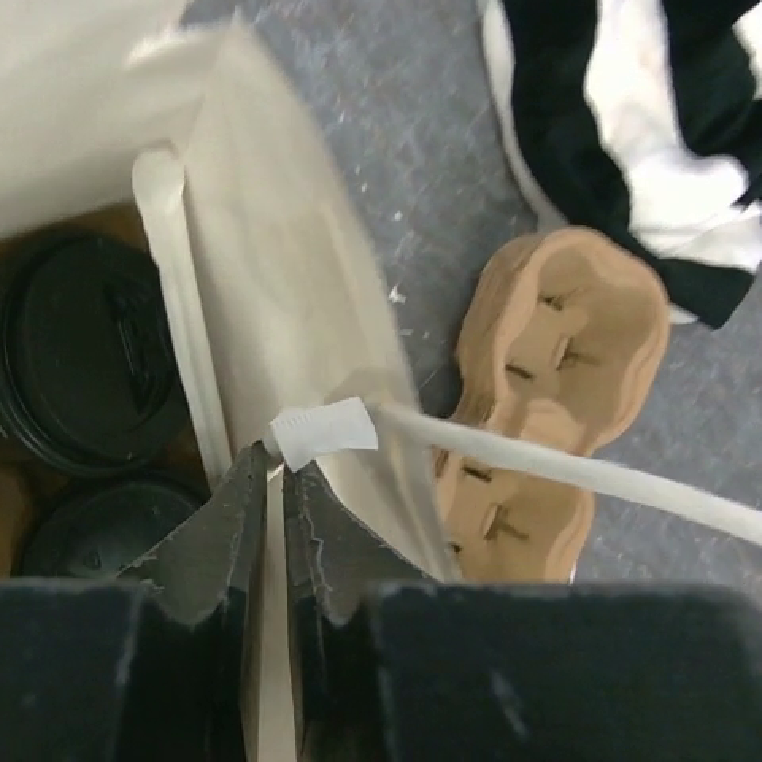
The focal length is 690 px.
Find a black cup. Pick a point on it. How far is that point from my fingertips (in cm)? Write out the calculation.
Where the fingertips would meet: pixel (275, 460), depth ~ 15.0 cm
Black cup: pixel (45, 365), depth ~ 22.3 cm
Ahead = object depth - fingertip depth = 22.3 - 15.0 = 7.3 cm
Right of the fingertips ~ -7.6 cm
Down from the fingertips ~ -2.2 cm
Distance = sqrt(ahead**2 + right**2 + down**2) = sqrt(7.3**2 + (-7.6)**2 + (-2.2)**2) = 10.8 cm
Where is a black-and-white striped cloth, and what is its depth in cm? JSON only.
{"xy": [670, 99], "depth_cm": 37.5}
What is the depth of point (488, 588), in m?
0.034
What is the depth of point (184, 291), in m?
0.192
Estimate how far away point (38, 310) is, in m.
0.224
